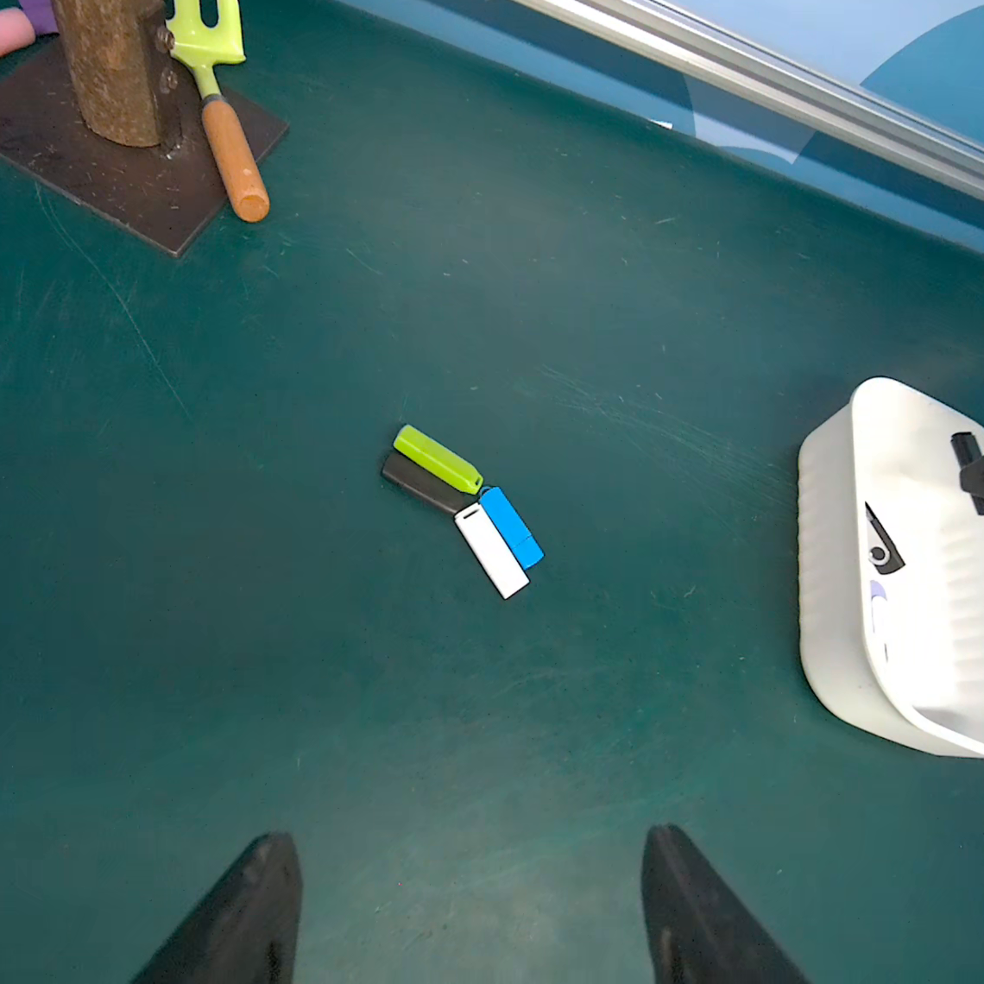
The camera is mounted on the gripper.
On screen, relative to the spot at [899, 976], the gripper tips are higher.
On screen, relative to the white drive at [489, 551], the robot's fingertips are lower.
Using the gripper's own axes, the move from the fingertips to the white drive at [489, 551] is 0.007 m right, 0.096 m down and 0.226 m forward.
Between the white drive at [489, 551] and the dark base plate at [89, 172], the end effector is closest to the white drive.
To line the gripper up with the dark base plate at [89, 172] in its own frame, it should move 0.233 m left and 0.090 m up.
